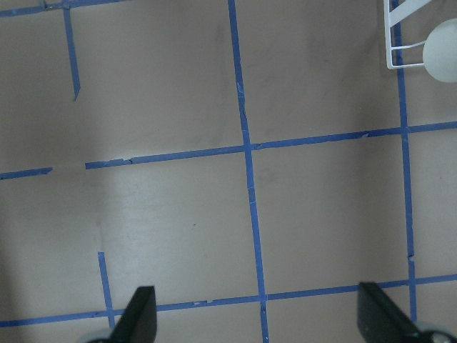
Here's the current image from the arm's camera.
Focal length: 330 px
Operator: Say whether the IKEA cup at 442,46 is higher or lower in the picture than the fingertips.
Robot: The IKEA cup at 442,46 is higher in the picture.
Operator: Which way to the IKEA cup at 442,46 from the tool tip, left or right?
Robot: The IKEA cup at 442,46? right.
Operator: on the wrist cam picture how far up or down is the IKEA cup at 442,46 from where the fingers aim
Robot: Go 176 mm up.
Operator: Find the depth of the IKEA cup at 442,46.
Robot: 381 mm from the camera.
